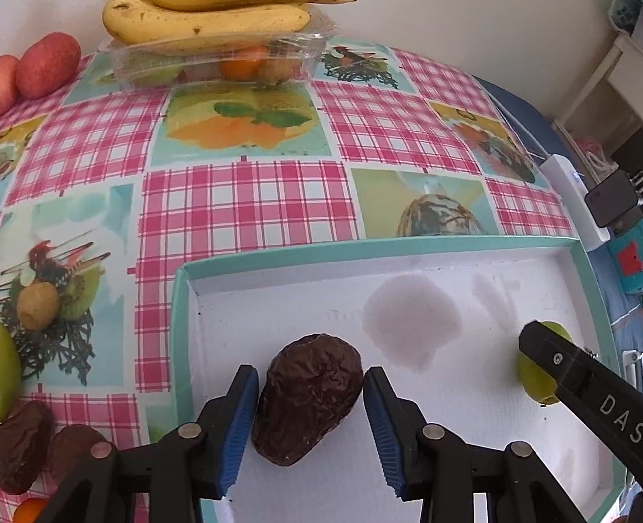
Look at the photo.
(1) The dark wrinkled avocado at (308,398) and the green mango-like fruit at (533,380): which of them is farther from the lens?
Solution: The green mango-like fruit.
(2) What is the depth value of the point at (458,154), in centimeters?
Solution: 22.7 cm.
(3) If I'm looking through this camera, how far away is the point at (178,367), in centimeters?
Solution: 9.8 cm.
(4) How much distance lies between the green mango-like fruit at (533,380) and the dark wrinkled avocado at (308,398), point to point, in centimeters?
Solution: 13.1 cm.
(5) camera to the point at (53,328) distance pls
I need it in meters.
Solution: 0.112 m.
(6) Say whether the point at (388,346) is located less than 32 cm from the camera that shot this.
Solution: Yep.
